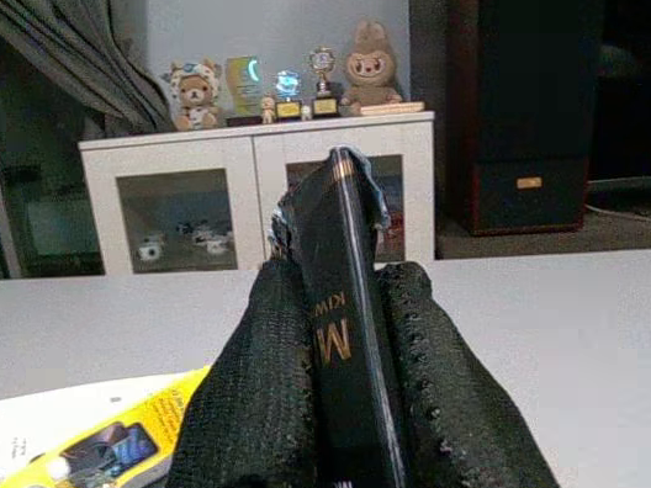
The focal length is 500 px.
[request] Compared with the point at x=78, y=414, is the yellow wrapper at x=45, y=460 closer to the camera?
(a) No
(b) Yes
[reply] b
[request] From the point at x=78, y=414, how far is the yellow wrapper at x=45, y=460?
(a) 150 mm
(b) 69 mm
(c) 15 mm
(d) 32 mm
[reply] b
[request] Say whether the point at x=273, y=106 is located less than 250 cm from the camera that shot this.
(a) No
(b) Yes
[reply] b
